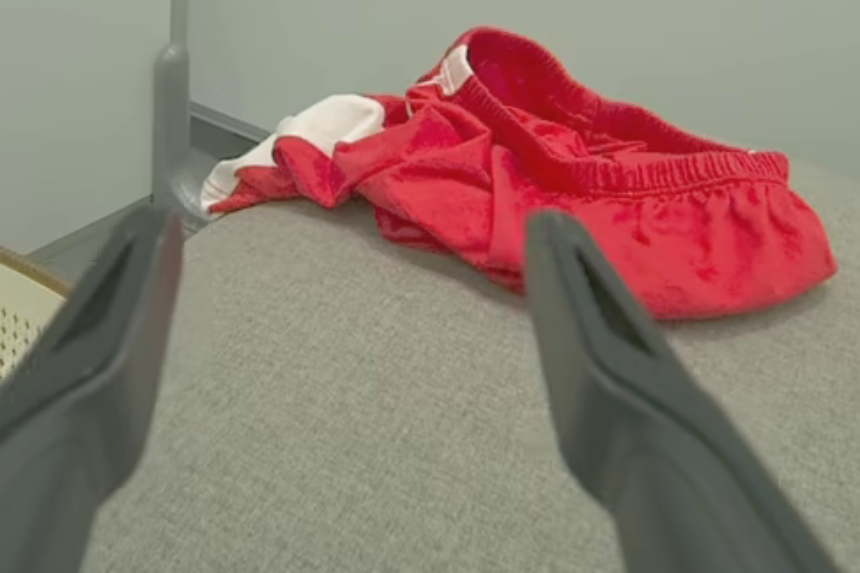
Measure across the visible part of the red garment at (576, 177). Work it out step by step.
True span ≈ 23.7 cm
Edge pixels: (310, 109), (826, 242)
Span in the image = √((826 − 310)² + (242 − 109)²) = 533 px
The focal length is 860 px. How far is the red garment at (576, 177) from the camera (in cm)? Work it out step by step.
Depth = focal length × true span / span in the image = 860 × 23.7 / 533 = 38.2 cm
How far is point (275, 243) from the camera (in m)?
0.384
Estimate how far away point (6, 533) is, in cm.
6.6
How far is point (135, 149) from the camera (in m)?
0.876
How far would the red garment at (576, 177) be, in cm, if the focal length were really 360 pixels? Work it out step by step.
Depth = focal length × true span / span in the image = 360 × 23.7 / 533 = 16.0 cm
